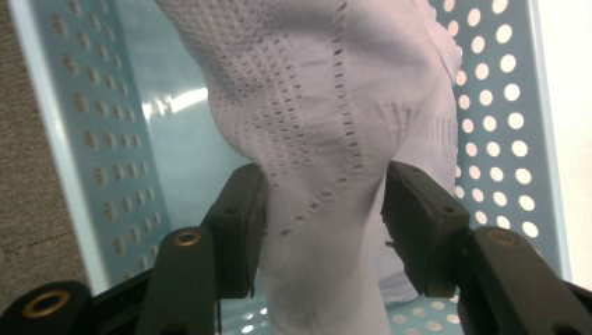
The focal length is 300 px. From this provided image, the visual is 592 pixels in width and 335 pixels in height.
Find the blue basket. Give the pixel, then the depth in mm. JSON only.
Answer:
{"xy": [105, 175], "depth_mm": 128}

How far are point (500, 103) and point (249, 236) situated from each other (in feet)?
0.52

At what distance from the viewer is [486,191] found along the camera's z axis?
18.5 centimetres

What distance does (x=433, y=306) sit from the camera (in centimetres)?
20.2

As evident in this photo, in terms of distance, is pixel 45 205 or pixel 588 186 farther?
pixel 45 205

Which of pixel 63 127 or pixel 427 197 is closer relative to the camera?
pixel 427 197

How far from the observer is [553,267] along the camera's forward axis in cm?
15.5

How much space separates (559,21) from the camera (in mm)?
244

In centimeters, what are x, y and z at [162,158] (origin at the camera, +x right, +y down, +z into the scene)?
(-8.4, -0.6, 19.0)

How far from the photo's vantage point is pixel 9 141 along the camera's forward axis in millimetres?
763

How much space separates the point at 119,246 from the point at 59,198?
2.839ft

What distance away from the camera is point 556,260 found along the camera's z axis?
0.504ft

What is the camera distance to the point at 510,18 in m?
0.15

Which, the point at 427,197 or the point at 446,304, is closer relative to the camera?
the point at 427,197

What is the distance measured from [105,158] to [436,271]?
0.438ft

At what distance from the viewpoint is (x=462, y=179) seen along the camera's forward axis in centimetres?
20.1

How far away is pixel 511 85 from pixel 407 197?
117 mm

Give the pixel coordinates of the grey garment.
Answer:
[328,119]

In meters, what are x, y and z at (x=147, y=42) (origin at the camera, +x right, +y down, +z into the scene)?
(-0.091, -0.077, 0.185)
